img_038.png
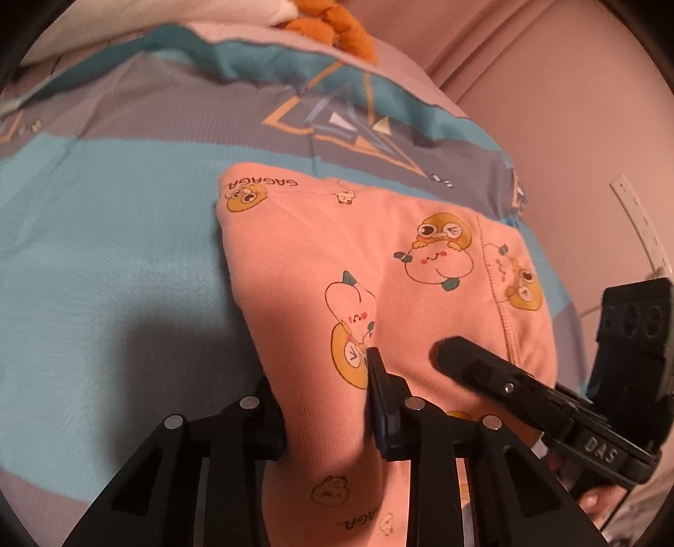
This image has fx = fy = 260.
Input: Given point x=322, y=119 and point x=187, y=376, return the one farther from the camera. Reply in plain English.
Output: Point x=322, y=119 is farther.
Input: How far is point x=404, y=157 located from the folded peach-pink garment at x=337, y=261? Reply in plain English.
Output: roughly 303 millimeters
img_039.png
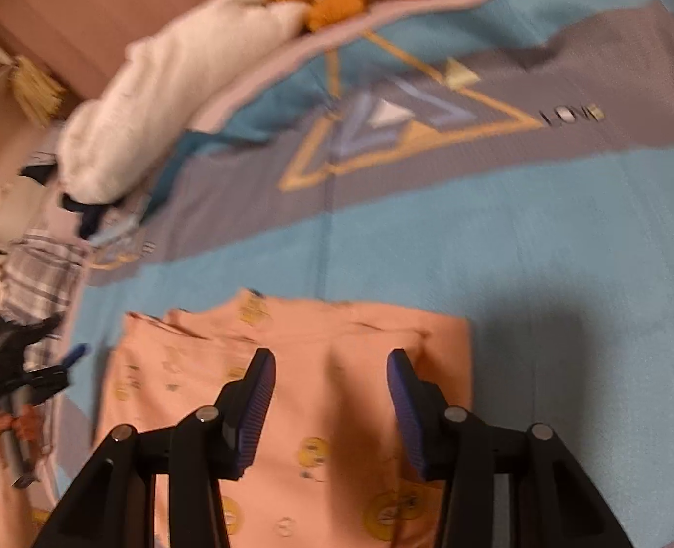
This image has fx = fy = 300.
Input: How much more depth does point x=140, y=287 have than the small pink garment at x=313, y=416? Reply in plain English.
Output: Around 201 millimeters deeper.
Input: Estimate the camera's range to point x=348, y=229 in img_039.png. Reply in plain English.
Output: About 213 millimeters from the camera.
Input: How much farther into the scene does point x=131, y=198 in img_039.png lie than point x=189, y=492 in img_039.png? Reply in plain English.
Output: Point x=131, y=198 in img_039.png is 453 millimeters farther back.
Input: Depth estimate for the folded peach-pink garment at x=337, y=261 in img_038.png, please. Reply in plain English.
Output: About 105 millimeters.
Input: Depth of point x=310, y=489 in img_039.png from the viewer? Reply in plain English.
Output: Roughly 125 millimeters.
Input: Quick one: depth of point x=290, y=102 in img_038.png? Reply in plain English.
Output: About 248 millimeters.
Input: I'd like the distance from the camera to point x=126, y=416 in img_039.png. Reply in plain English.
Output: Depth: 208 millimeters.
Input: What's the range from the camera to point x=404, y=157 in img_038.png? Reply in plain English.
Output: 330 millimeters or so.
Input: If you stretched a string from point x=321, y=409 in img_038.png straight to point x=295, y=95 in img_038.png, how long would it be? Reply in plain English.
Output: I get 345 millimeters.
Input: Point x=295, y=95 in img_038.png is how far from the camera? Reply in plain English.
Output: Around 262 millimeters.
